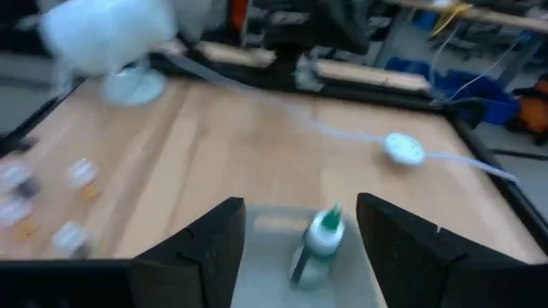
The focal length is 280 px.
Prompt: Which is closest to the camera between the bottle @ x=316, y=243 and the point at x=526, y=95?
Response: the bottle @ x=316, y=243

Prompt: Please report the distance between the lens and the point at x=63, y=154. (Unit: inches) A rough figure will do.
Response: 15 in

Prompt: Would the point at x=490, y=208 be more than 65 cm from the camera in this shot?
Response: nope

